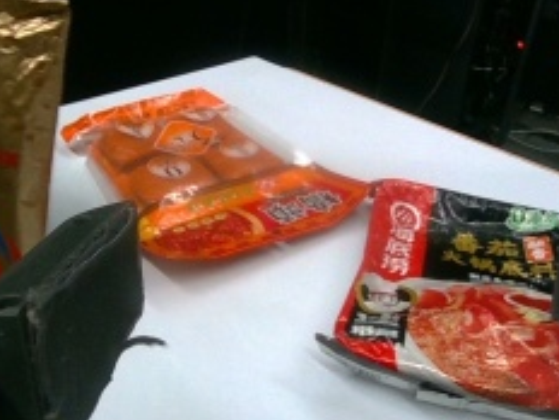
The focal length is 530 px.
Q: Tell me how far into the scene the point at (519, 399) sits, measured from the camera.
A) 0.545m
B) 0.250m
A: B) 0.250m
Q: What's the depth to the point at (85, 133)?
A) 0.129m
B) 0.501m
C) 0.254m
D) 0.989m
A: B) 0.501m
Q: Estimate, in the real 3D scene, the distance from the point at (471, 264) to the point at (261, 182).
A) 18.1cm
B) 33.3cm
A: A) 18.1cm
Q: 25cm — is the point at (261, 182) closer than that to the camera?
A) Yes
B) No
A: B) No
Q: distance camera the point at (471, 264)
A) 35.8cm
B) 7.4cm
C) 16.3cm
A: A) 35.8cm
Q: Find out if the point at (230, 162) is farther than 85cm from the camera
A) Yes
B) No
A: B) No
